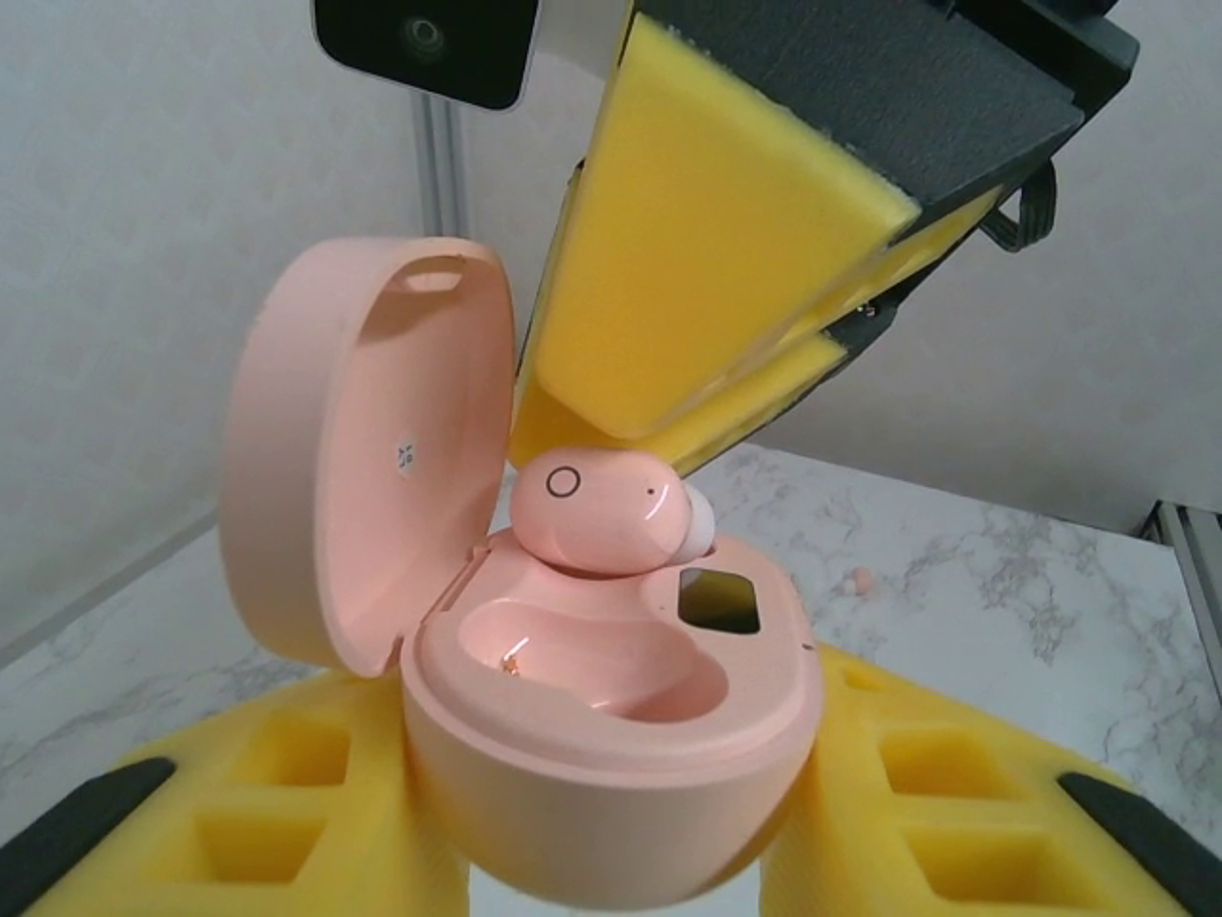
Input: With x increasing rightward, is the step dx from the image centre to the small white sticker near (405, 457) positive?
Output: No.
Input: If a laser pointer held at the pink earbud near (592, 512) put its dot on the small white sticker near (405, 457), in which direction across the image was it shining, right or left?
Output: Left.
